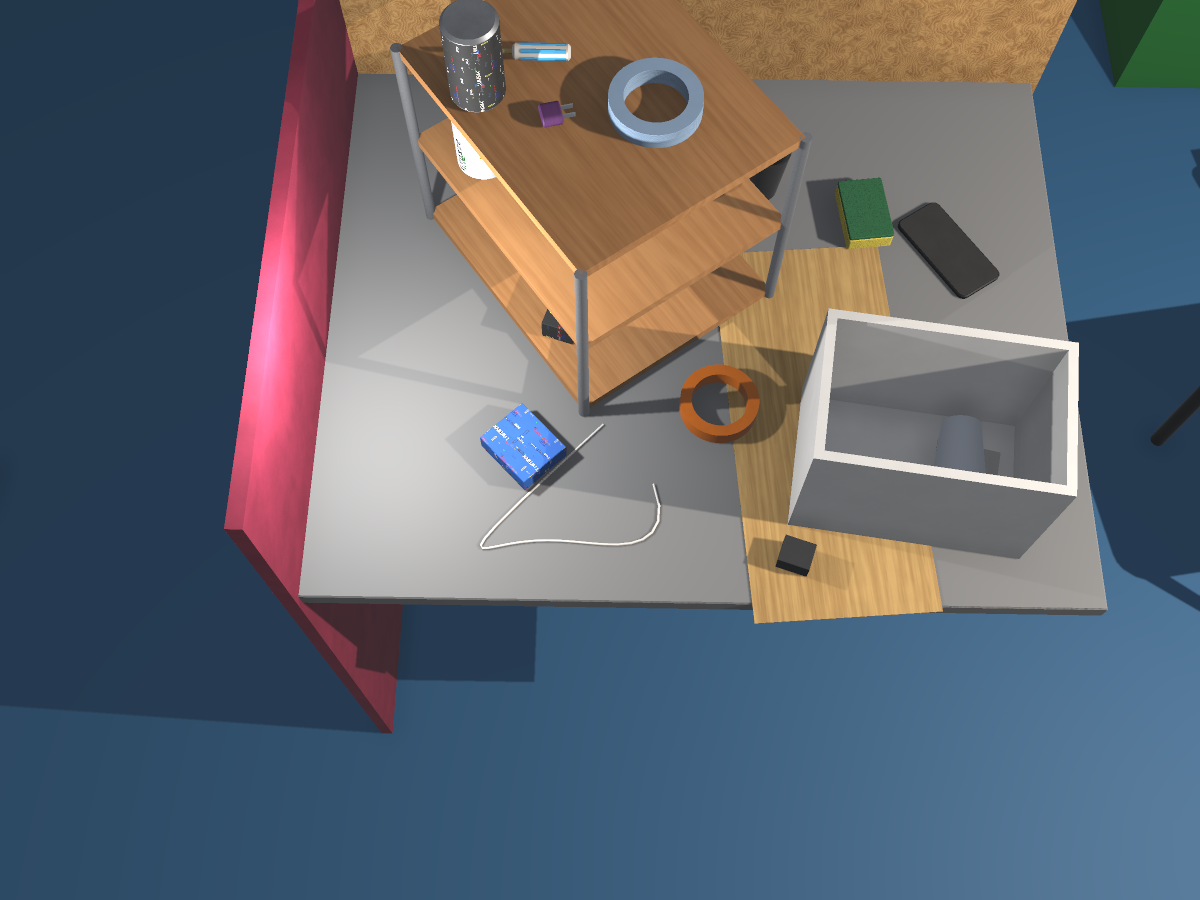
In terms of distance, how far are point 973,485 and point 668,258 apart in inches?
18.44

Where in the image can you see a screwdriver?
[539,51]

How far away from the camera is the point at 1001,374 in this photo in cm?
161.8

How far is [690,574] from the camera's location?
1.659m

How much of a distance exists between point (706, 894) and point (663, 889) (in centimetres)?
7.7

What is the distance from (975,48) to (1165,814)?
1.413 metres

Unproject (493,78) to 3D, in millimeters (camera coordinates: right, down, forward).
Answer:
(-121, -422, 1464)

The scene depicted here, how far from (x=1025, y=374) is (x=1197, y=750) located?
1171mm

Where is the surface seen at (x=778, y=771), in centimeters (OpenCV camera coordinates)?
(32.9, 59.2, 237.6)

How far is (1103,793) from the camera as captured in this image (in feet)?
7.745

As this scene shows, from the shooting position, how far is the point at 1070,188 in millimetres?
2891

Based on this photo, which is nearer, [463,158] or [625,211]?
[625,211]

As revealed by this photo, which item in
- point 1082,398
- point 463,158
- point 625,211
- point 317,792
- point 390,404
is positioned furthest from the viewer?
point 1082,398

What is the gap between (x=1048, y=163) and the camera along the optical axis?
2.918 meters

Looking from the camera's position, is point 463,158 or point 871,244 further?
point 871,244

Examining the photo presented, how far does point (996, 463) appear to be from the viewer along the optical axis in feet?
5.621

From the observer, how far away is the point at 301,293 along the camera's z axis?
5.373 feet

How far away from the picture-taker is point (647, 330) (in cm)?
178.3
